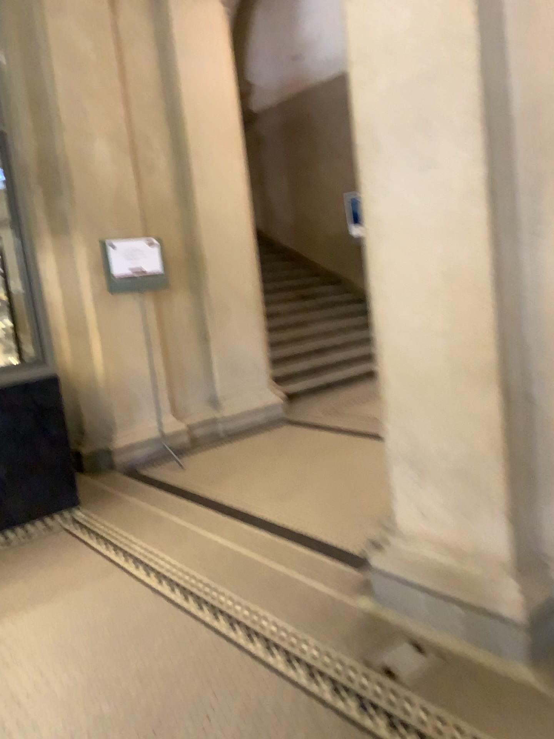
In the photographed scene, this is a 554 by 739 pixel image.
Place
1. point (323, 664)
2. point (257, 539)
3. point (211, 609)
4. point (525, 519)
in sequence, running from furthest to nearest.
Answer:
point (257, 539) → point (211, 609) → point (323, 664) → point (525, 519)

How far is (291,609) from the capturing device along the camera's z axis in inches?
104

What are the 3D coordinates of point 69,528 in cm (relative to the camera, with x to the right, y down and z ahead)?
(-131, 101, 389)

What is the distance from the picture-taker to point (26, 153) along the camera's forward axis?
157 inches

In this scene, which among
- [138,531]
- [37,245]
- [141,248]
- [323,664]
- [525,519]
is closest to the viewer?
[525,519]

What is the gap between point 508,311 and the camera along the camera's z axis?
6.69 feet

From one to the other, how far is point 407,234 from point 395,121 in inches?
15.3

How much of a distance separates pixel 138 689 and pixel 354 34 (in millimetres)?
2501

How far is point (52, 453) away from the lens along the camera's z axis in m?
4.10

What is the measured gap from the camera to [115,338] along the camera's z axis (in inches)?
196

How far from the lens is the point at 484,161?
1.93 meters

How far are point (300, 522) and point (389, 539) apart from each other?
42.1 inches

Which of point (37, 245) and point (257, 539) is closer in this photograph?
point (257, 539)

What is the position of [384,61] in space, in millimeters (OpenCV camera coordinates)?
(370, -1075, 2170)

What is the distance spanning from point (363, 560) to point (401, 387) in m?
1.08

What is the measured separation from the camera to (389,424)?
96.4 inches

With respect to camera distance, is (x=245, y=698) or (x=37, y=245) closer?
(x=245, y=698)

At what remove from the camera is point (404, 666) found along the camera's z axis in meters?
2.17

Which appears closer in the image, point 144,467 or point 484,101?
point 484,101

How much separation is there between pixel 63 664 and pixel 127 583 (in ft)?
2.17

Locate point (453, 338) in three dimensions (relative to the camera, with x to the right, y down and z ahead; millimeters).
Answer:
(606, -102, 2143)

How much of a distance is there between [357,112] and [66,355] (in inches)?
136

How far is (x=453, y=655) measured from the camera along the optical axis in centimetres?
220
